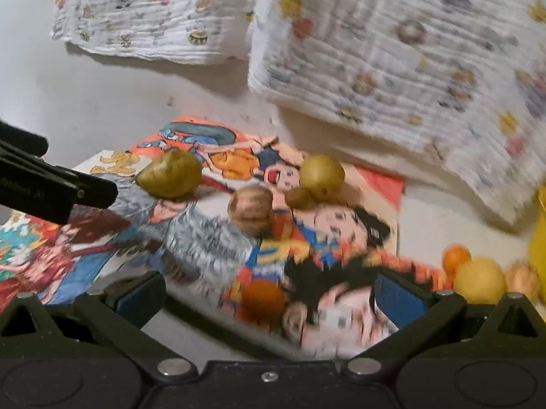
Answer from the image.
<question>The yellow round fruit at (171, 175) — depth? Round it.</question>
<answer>I'd say 34 cm.</answer>
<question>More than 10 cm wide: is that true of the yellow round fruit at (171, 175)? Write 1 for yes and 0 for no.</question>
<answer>0</answer>
